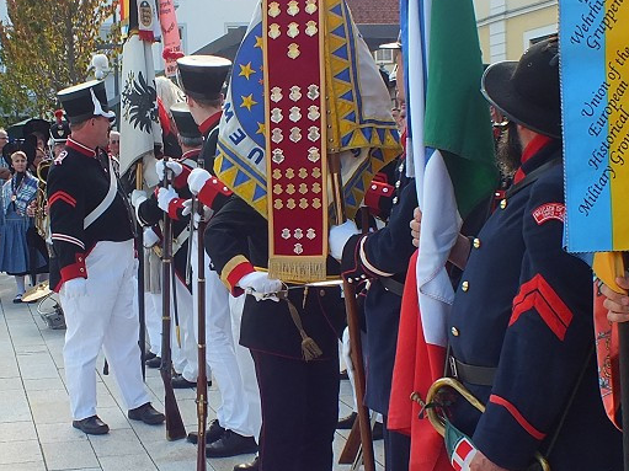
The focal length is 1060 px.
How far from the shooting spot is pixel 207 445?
20.5 feet

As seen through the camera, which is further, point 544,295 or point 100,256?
point 100,256

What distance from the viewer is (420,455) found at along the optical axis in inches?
120

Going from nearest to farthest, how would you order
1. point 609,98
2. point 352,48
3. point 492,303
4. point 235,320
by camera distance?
1. point 609,98
2. point 492,303
3. point 352,48
4. point 235,320

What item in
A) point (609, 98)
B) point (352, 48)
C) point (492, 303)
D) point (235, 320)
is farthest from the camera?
point (235, 320)

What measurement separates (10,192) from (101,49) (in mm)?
6287

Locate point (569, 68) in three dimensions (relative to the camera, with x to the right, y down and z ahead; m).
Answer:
(0.54, -0.36, 2.36)

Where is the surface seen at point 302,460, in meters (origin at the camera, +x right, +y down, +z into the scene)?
(-0.06, 0.99, 4.64)

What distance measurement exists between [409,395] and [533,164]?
0.82m

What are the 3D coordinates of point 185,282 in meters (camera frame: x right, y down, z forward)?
(-0.94, 0.34, 7.62)

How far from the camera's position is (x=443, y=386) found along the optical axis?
2.93 m

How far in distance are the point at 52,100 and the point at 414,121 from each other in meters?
15.0

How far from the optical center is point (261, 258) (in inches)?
183

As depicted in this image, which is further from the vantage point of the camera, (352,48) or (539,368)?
(352,48)

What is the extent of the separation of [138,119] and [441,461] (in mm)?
4358

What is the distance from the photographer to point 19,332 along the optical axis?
10470mm

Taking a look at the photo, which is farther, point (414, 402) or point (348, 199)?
point (348, 199)

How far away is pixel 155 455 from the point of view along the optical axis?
610 centimetres

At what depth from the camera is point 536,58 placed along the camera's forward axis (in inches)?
108

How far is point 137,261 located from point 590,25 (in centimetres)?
563

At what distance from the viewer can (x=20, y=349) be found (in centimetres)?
947

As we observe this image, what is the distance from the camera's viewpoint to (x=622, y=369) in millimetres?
2249

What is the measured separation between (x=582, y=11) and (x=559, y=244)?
57 centimetres
